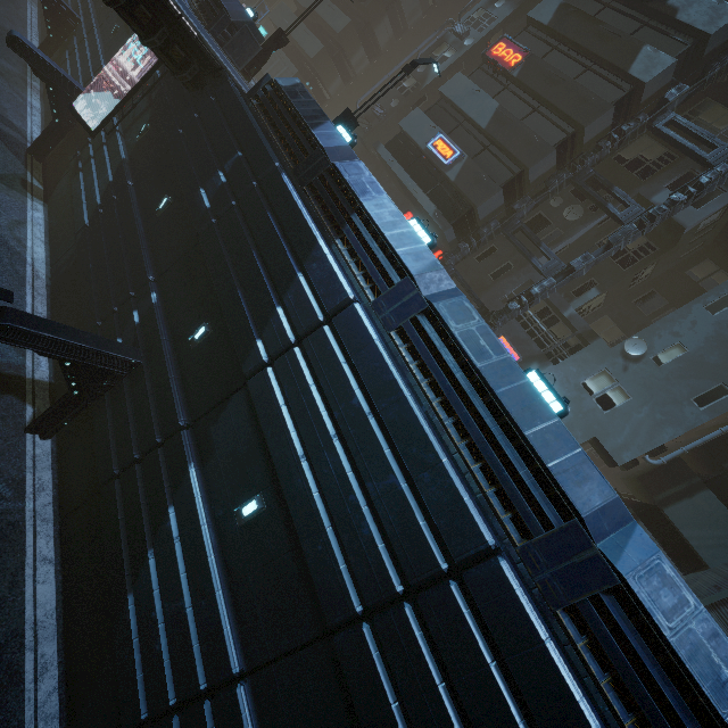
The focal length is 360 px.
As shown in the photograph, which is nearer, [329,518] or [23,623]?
[329,518]

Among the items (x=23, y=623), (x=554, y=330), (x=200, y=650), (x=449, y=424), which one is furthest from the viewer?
(x=554, y=330)

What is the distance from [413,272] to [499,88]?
63.0 ft

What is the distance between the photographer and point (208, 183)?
1286 centimetres

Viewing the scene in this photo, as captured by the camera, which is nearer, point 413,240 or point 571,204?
point 413,240

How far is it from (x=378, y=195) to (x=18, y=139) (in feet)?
77.0

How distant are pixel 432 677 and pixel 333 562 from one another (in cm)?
245

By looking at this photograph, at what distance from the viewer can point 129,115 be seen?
58.9ft

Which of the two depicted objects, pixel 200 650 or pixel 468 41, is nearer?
pixel 200 650

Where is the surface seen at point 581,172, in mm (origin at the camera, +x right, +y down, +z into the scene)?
(10875, -9569, 18172)

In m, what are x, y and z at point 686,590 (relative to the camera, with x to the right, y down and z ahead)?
(5.08, 3.58, 5.74)

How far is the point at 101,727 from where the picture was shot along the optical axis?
8781 millimetres

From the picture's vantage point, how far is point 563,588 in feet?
19.5

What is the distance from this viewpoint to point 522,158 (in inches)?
733

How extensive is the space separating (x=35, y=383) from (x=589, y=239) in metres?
27.0

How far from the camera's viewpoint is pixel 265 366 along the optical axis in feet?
31.7

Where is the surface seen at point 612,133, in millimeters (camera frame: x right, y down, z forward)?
(12120, -11232, 17750)

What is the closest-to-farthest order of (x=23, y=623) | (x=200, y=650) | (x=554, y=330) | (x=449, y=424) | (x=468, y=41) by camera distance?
(x=449, y=424) → (x=200, y=650) → (x=23, y=623) → (x=554, y=330) → (x=468, y=41)

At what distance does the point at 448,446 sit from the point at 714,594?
13262 millimetres

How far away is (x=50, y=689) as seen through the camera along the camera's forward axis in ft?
30.8

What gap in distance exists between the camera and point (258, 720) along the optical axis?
730cm

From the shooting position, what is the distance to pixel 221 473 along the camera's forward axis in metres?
9.34

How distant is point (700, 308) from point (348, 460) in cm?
1800
